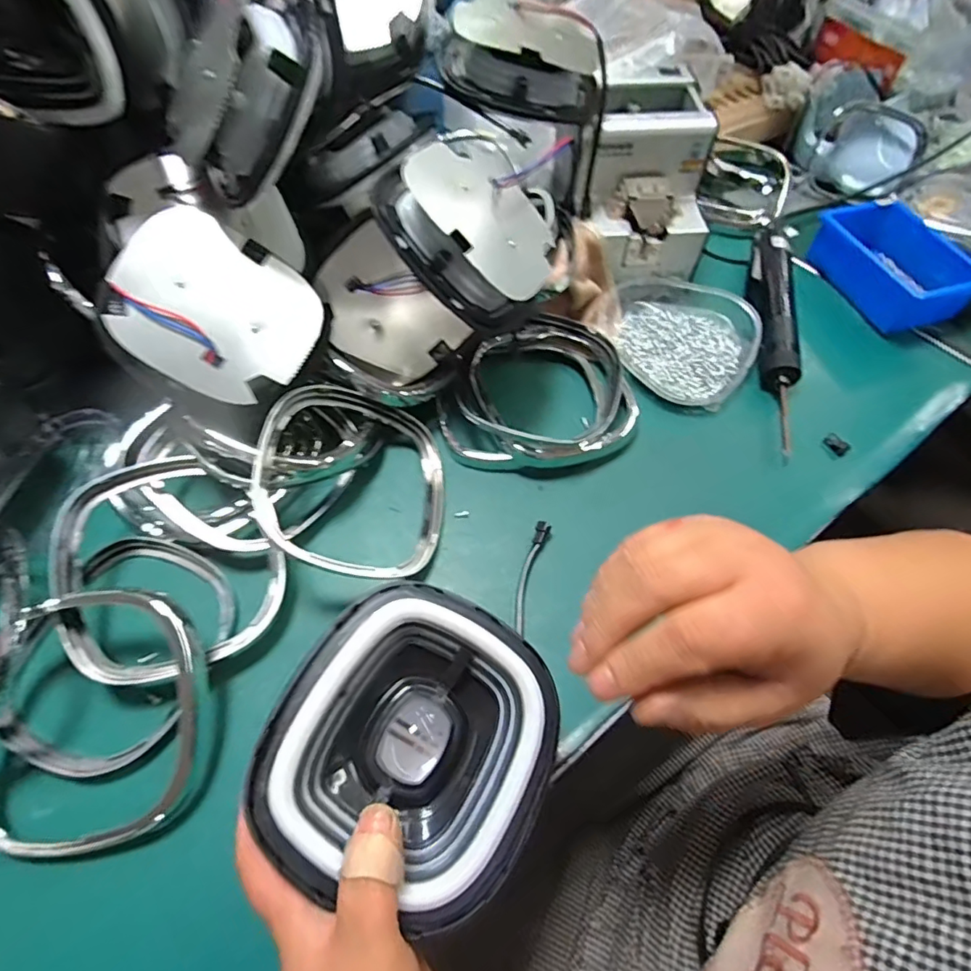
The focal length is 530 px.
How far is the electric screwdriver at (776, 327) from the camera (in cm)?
51.5
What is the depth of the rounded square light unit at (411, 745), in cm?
27.5
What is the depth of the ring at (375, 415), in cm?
40.8
